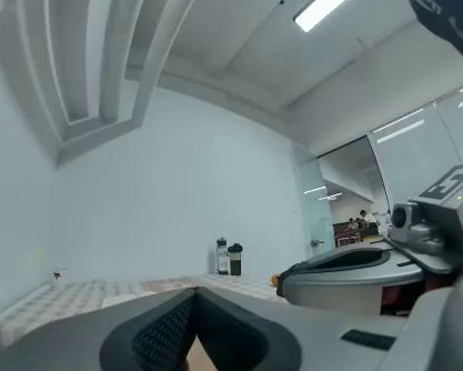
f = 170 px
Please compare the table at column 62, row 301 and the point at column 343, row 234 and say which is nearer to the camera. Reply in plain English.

Weighing the table at column 62, row 301 against the point at column 343, row 234 for camera distance, the nearer is the table at column 62, row 301.

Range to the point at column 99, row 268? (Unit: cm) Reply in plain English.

In camera coordinates, the point at column 99, row 268 has a depth of 69 centimeters.

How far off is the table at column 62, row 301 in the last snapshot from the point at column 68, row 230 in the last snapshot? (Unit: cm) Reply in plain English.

The point at column 68, row 230 in the last snapshot and the table at column 62, row 301 in the last snapshot are 47 centimeters apart.

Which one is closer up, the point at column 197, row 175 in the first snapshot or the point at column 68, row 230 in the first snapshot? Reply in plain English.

Between the point at column 197, row 175 in the first snapshot and the point at column 68, row 230 in the first snapshot, the lens is nearest to the point at column 68, row 230 in the first snapshot.

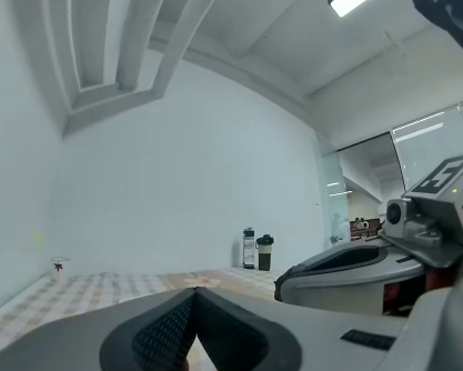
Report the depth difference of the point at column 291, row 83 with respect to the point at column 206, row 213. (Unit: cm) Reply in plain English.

The point at column 291, row 83 is farther from the camera than the point at column 206, row 213 by 175 centimeters.

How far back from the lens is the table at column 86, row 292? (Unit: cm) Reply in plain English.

From the viewpoint of this photo, the table at column 86, row 292 is 37 centimeters away.

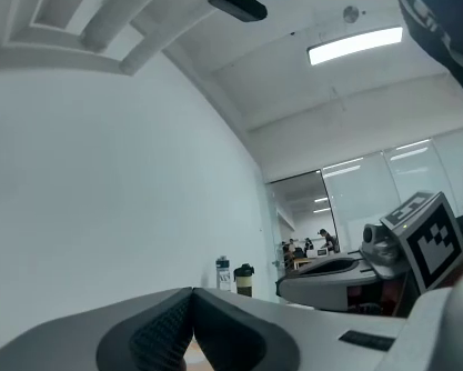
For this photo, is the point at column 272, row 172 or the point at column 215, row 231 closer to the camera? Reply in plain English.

Between the point at column 215, row 231 and the point at column 272, row 172, the nearer to the camera turns out to be the point at column 215, row 231.

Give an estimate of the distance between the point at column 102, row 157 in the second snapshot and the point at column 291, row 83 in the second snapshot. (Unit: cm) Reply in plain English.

The actual distance between the point at column 102, row 157 in the second snapshot and the point at column 291, row 83 in the second snapshot is close to 315 centimeters.

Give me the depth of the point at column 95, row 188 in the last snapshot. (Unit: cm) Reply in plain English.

The distance from the camera to the point at column 95, row 188 in the last snapshot is 41 centimeters.

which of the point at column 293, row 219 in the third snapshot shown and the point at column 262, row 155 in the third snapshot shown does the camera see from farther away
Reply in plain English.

Depth comparison of the point at column 293, row 219 in the third snapshot shown and the point at column 262, row 155 in the third snapshot shown: the farther is the point at column 293, row 219 in the third snapshot shown.

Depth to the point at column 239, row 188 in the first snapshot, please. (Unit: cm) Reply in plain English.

Along the camera's viewing axis, the point at column 239, row 188 in the first snapshot is 156 centimeters out.

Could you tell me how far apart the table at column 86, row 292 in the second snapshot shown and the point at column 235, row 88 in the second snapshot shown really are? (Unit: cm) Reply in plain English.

Between the table at column 86, row 292 in the second snapshot shown and the point at column 235, row 88 in the second snapshot shown, the distance is 187 centimeters.

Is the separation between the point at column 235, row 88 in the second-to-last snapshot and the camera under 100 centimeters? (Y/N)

N

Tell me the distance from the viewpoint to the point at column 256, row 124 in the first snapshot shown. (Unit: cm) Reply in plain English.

From where the picture was taken, the point at column 256, row 124 in the first snapshot shown is about 216 centimeters away.

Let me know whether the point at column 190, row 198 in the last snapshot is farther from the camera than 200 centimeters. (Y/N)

N

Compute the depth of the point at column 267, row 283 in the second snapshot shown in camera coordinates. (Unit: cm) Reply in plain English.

The point at column 267, row 283 in the second snapshot shown sits 68 centimeters from the camera.

